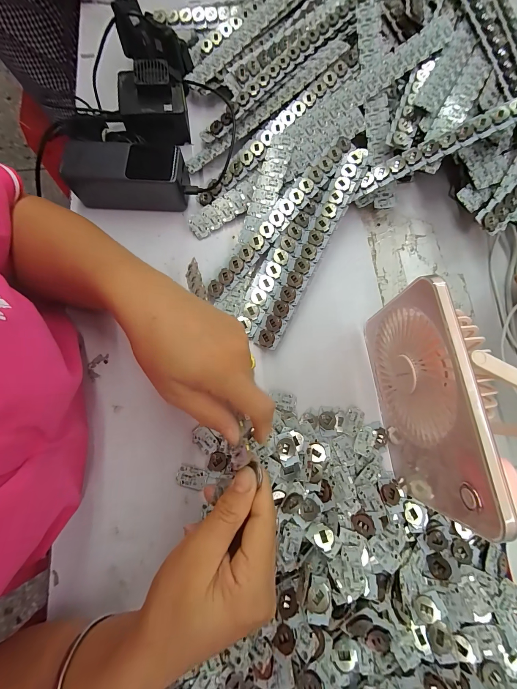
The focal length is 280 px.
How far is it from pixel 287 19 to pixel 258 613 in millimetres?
642

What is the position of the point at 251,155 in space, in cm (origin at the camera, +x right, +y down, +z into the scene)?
(-0.6, -23.8, 34.6)

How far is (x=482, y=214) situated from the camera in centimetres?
29.4

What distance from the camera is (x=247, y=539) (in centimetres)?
18.4

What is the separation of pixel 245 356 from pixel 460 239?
1.113 feet

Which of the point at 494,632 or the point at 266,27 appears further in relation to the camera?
the point at 266,27

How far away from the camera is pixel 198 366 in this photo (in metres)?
0.190

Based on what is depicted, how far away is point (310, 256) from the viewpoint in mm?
305

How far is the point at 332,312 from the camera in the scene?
31.6cm

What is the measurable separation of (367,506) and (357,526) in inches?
0.77

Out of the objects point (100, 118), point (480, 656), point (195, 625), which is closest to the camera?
point (195, 625)

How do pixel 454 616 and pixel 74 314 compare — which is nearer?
pixel 454 616

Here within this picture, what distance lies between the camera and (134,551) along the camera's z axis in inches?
10.79

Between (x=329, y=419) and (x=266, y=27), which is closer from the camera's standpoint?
(x=329, y=419)

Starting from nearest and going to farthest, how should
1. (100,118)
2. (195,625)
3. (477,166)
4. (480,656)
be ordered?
(195,625), (480,656), (477,166), (100,118)

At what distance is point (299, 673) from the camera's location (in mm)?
224

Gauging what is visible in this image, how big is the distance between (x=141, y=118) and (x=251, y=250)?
218 millimetres

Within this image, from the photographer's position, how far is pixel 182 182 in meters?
0.338

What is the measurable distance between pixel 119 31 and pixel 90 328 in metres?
0.403

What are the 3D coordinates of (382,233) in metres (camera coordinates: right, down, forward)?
(0.161, -0.143, 0.346)

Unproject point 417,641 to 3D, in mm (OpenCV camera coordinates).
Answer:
(134, 247, 230)

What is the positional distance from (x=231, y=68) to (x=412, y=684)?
664 millimetres

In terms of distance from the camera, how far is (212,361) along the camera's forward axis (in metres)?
0.191
